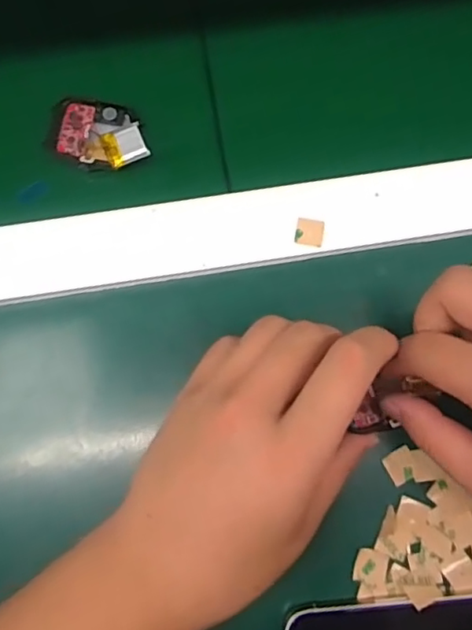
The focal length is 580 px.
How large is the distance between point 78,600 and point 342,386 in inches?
5.20

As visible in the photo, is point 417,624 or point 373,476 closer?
point 373,476

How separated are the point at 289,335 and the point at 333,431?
0.048 meters

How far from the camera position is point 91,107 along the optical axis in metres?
0.316

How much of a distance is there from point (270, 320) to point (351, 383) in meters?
0.056

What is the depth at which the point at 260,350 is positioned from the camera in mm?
242

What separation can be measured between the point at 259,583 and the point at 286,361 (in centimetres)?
8.9

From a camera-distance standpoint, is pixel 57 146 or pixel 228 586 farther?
pixel 57 146

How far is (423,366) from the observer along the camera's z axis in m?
0.239

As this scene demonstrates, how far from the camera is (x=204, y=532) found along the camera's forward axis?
0.713 ft

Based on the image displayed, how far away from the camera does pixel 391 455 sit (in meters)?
0.293

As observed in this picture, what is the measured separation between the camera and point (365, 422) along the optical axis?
0.284m

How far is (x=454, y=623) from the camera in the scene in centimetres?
51.9

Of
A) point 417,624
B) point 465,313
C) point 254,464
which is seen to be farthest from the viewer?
point 417,624

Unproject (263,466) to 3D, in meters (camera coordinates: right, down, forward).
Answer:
(0.010, 0.055, 0.214)

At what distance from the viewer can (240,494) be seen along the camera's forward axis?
0.215 meters

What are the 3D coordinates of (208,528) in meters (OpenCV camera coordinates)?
(-0.010, 0.079, 0.217)

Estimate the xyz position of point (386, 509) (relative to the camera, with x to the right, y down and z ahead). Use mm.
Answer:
(75, 96, 289)

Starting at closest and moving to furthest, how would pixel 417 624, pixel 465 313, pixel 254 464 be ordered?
pixel 254 464 < pixel 465 313 < pixel 417 624

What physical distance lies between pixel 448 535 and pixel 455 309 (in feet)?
0.398

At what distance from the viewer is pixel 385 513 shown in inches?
11.35

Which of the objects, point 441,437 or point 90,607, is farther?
point 441,437

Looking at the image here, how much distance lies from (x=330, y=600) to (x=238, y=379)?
0.419ft
